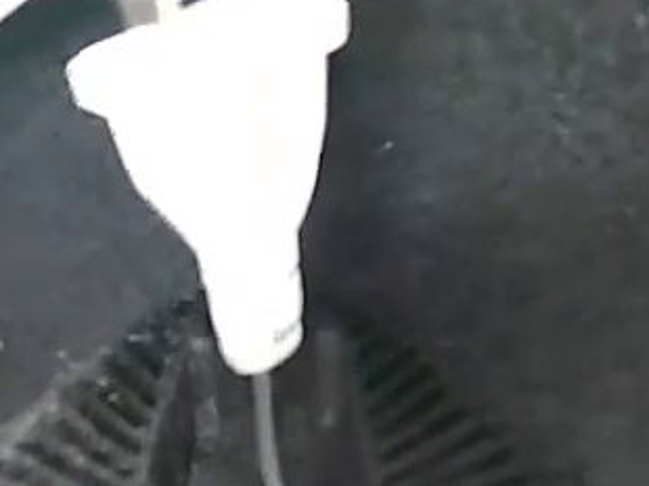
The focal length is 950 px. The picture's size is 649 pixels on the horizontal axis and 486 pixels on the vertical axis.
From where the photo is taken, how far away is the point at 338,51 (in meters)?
0.102

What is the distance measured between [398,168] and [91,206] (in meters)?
0.037

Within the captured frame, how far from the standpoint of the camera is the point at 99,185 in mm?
112

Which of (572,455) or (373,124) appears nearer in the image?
(373,124)

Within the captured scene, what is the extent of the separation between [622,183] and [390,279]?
0.096ft

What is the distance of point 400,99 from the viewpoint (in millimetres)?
104

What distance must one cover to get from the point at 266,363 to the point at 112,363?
0.019m

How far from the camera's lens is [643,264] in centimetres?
11.5

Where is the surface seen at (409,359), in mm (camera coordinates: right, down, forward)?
(10, 13, 112)

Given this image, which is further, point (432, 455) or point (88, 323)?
point (88, 323)

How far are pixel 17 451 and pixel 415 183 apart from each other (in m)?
0.052

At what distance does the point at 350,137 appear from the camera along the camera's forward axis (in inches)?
4.22

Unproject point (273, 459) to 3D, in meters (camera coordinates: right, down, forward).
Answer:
(-0.007, 0.029, 0.132)

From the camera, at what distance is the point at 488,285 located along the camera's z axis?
0.117m

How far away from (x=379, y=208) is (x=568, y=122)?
0.077 ft

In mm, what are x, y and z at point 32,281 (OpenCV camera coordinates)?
(-37, 5, 119)

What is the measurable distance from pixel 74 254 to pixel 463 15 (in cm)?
5.5

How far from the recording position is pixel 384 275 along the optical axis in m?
0.117

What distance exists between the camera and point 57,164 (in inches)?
4.34

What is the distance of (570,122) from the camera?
0.345ft

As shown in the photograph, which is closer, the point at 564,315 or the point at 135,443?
the point at 135,443
